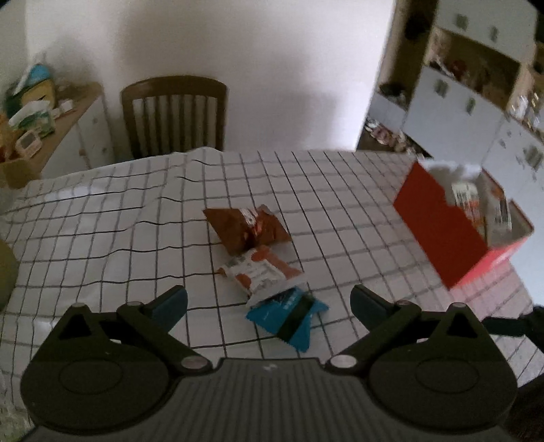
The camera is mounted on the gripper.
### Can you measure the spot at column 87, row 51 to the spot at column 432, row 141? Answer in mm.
around 2587 mm

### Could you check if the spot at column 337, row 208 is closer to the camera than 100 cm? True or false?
true

